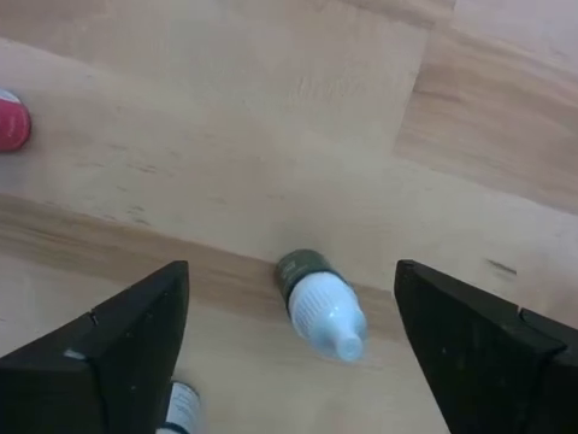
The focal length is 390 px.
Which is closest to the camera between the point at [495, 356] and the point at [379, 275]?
The point at [495, 356].
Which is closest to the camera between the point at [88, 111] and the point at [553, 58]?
The point at [88, 111].
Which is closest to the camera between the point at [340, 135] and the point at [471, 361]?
The point at [471, 361].
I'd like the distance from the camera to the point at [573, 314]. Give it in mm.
152 millimeters.
